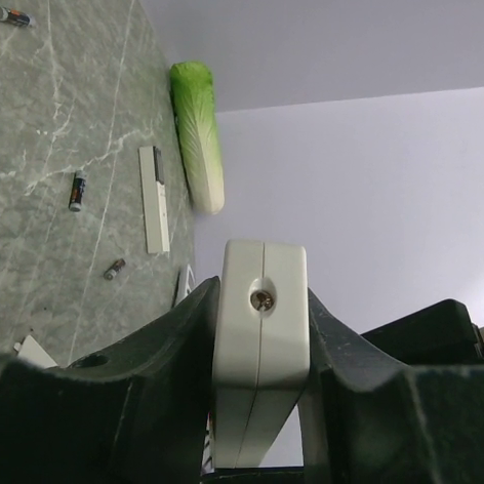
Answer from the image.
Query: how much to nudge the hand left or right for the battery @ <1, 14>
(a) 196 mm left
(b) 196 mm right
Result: (a) 196 mm left
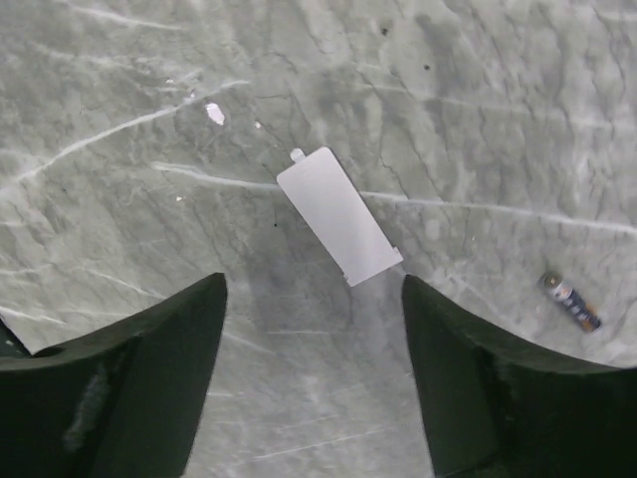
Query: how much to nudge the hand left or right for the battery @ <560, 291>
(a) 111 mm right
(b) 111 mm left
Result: (a) 111 mm right
